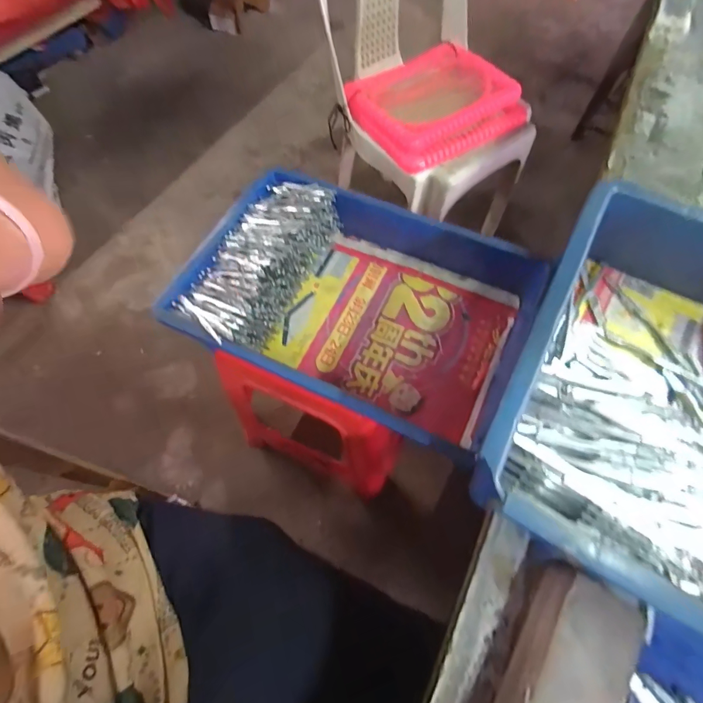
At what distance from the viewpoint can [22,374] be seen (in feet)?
3.465

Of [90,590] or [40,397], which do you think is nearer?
[90,590]

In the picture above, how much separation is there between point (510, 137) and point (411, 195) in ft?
0.962

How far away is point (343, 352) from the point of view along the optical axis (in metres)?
0.509

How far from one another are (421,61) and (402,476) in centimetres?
99.2

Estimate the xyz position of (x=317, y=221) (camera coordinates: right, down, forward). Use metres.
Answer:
(-0.046, -0.175, 0.509)

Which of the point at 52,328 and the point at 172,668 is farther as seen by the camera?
the point at 52,328

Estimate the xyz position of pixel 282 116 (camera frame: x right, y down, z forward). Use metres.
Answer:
(-0.271, -0.917, 1.479)

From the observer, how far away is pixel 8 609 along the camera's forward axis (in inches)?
8.54

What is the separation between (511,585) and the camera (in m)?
0.253

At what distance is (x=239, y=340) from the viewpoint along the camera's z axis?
1.471ft

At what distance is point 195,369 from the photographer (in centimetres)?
102.5

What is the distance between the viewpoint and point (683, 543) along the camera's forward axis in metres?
0.231

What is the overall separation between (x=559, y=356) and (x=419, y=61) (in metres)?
0.895

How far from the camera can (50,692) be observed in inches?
8.62

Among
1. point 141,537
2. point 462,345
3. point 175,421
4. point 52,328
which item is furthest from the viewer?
point 52,328

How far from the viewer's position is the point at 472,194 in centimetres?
102.7

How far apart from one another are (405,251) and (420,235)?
3.8 cm

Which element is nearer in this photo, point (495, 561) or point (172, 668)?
point (495, 561)

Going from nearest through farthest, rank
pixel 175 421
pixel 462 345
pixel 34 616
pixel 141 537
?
pixel 34 616
pixel 141 537
pixel 462 345
pixel 175 421

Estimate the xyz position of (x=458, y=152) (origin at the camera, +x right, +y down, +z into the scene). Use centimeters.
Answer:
(23.0, -42.6, 81.0)

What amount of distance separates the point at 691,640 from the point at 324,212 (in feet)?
1.821

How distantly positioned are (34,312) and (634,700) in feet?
4.788
